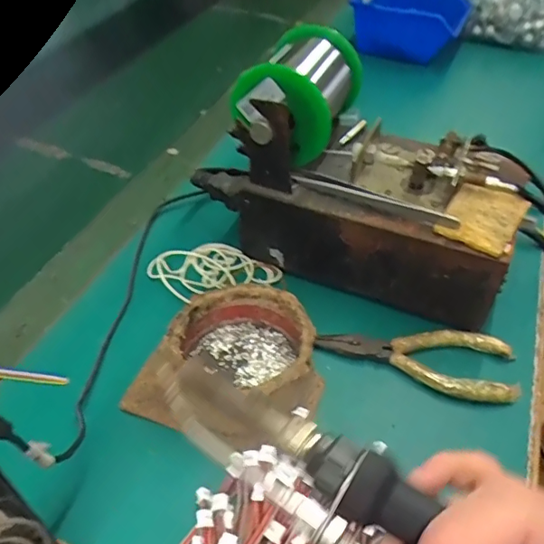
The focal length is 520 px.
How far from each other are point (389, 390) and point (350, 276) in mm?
84

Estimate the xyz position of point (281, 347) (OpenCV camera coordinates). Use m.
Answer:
(0.006, 0.048, 0.337)

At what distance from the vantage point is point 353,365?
0.335 meters

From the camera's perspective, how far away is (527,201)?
0.334m

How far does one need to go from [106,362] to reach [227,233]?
0.465 ft

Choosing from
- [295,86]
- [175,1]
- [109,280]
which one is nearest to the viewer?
[295,86]

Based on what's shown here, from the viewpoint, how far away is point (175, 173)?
476 mm

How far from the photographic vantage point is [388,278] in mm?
352

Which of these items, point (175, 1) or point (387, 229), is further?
point (175, 1)

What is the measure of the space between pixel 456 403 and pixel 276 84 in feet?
0.737

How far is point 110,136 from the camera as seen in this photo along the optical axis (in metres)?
1.001

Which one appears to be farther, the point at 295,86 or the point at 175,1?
the point at 175,1

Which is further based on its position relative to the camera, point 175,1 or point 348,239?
point 175,1

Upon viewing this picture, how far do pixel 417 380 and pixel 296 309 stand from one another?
89mm

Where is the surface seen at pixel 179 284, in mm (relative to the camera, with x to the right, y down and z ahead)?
(-67, 9, 379)

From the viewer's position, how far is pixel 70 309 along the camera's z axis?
366mm

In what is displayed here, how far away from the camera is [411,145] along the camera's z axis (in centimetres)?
39.4

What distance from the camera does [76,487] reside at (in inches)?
10.77

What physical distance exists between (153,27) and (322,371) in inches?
41.09

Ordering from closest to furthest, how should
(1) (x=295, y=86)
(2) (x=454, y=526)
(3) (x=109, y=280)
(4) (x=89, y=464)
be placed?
(2) (x=454, y=526) → (4) (x=89, y=464) → (1) (x=295, y=86) → (3) (x=109, y=280)

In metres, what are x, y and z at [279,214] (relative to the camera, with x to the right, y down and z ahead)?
(0.005, -0.039, 0.354)

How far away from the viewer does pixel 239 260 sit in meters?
0.398

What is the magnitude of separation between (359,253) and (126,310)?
0.165 m
